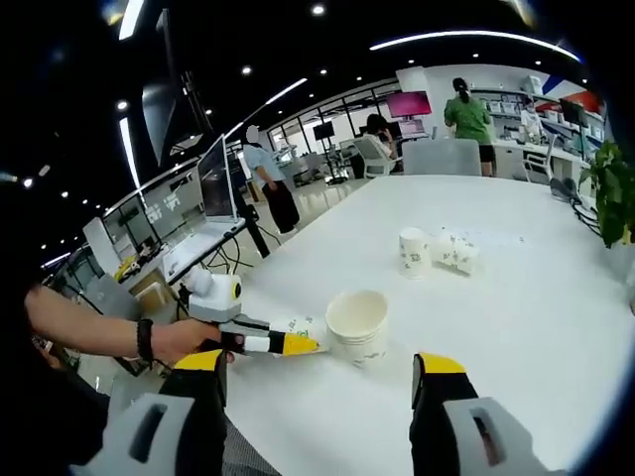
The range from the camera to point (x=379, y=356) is 24cm.
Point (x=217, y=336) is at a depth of 24cm.
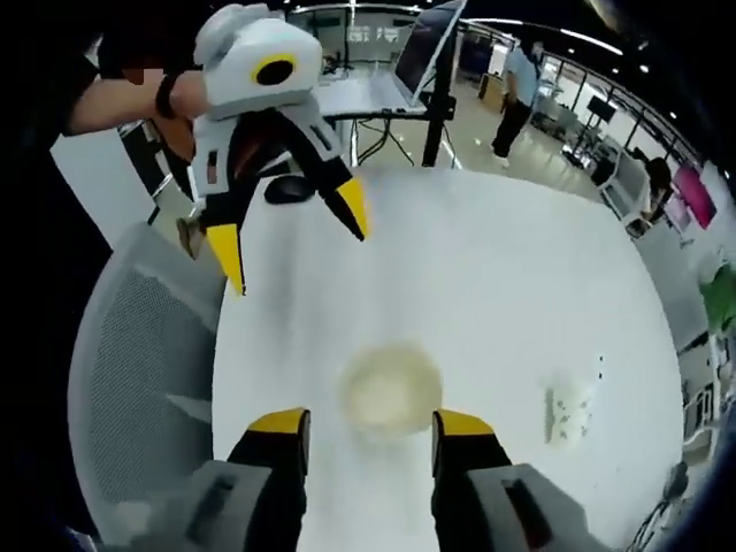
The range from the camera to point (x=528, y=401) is 25cm.
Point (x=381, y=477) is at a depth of 21cm.
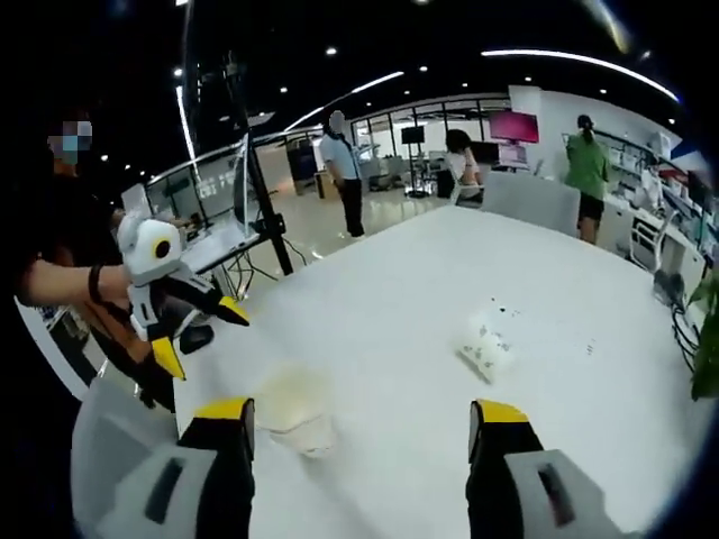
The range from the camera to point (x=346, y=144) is 212cm.
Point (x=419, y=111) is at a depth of 422cm.
